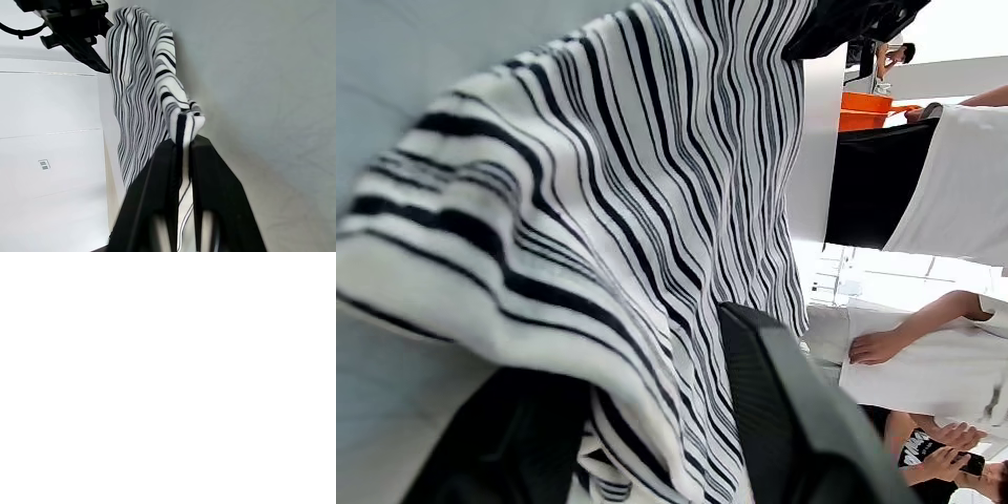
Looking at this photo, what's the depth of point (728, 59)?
It's about 0.13 metres away.
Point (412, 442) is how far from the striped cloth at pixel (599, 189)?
It's about 0.07 metres.
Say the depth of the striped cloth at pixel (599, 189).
0.08 metres or so.
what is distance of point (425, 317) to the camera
Around 0.06 metres.
